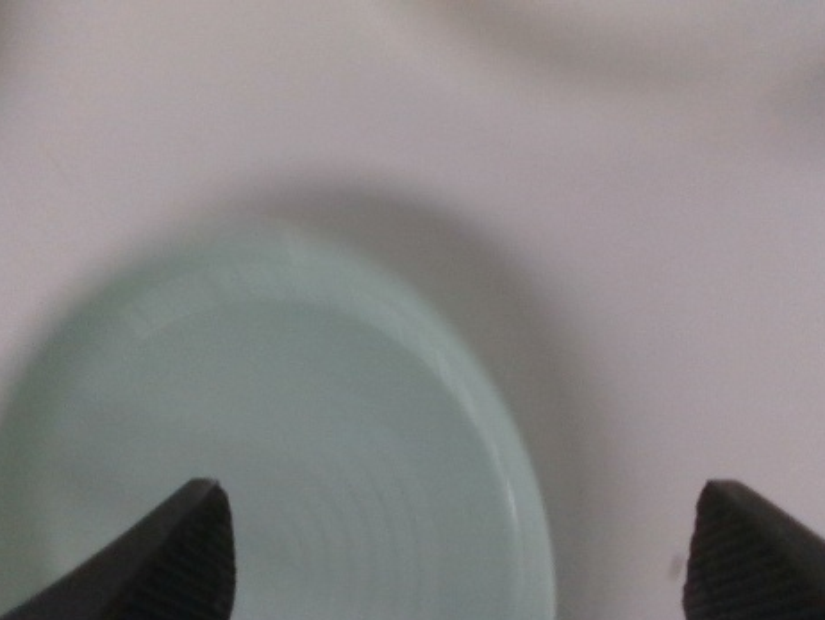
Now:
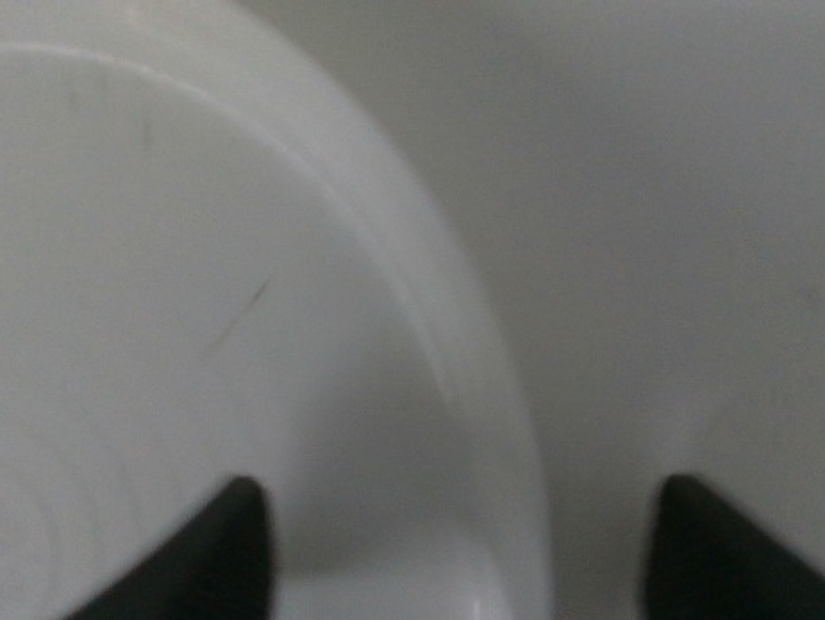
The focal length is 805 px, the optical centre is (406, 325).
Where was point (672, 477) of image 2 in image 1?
on the gripper
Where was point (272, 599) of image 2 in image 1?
on the gripper
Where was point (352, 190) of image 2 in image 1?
out of view
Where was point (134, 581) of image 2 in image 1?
on the gripper
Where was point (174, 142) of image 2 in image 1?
out of view
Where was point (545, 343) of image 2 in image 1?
out of view
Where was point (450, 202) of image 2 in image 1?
out of view
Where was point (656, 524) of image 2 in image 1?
on the gripper
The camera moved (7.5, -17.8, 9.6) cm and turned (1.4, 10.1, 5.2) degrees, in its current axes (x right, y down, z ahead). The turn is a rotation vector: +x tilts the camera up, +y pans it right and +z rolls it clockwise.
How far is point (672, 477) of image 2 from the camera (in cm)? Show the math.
Same point in image 1: it moves with the camera, so can't triangulate
Depth ≈ 11.5 cm
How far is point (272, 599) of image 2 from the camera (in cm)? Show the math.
Same point in image 1: it moves with the camera, so can't triangulate
Depth ≈ 11.8 cm
